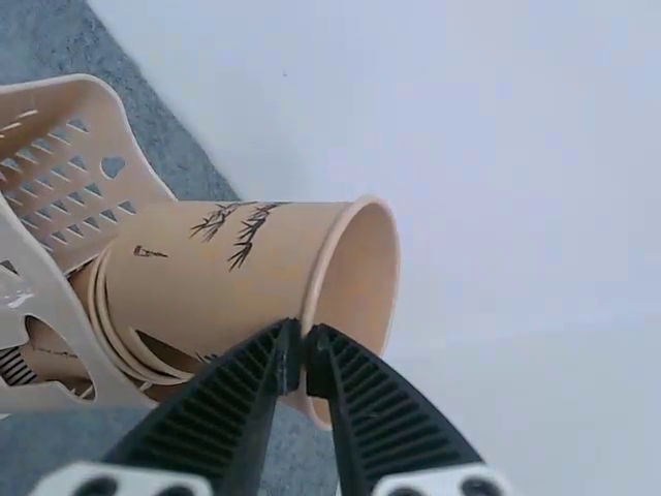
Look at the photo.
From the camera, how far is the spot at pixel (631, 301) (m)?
In this image, the depth of the spot at pixel (631, 301) is roughly 0.516 m.
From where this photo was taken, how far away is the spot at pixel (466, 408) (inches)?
The spot at pixel (466, 408) has a depth from the camera of 24.3 in.
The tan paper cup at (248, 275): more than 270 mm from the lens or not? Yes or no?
No.
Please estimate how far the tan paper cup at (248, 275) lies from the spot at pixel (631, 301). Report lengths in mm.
The straight-line distance between the tan paper cup at (248, 275) and the spot at pixel (631, 301) is 513 mm.
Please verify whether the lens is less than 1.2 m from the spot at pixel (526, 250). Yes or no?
Yes.
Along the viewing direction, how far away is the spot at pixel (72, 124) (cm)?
The depth of the spot at pixel (72, 124) is 23.5 cm.
